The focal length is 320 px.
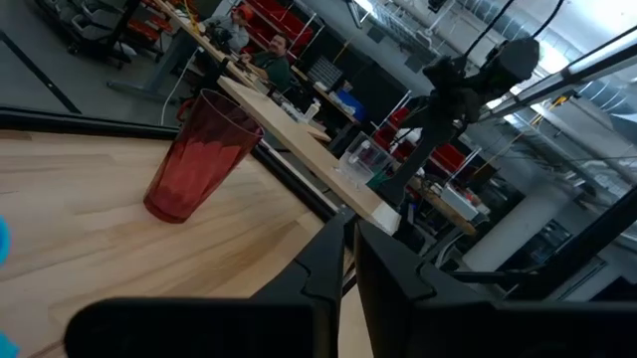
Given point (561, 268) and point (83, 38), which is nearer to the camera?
point (561, 268)

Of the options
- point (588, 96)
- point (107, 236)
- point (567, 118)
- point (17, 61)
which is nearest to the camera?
point (107, 236)

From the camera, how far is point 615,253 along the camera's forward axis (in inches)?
160.02

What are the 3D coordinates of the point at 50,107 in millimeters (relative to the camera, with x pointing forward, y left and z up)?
(2019, 1711, 469)

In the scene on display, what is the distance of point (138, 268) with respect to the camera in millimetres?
323

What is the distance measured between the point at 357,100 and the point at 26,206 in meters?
4.44

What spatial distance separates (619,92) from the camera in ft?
9.49

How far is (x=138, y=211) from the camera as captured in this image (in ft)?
1.27

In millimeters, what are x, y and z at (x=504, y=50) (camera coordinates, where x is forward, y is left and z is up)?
(519, -299, 214)

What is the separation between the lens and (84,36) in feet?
9.47

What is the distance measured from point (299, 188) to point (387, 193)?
0.760 feet

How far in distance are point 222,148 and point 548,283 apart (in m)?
0.69

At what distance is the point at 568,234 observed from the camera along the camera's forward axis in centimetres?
431.7

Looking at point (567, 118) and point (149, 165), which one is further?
point (567, 118)

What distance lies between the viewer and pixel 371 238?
0.09 meters

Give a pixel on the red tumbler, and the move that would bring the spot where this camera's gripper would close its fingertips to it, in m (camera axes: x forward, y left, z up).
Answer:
(199,154), offset (0.266, 0.151, 0.051)

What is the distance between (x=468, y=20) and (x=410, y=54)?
0.82 meters

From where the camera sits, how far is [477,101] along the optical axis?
1.710ft
